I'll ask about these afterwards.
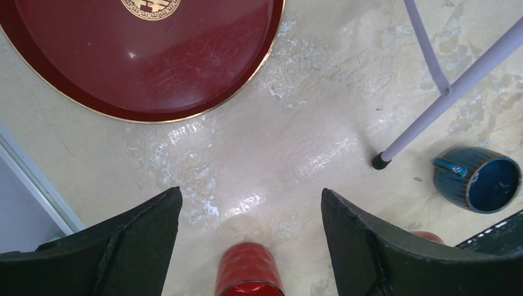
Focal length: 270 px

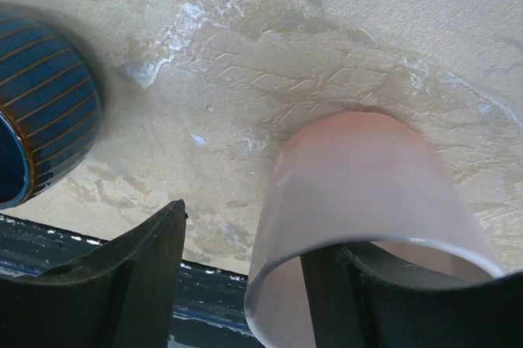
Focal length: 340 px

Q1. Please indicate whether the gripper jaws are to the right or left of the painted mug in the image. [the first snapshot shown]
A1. left

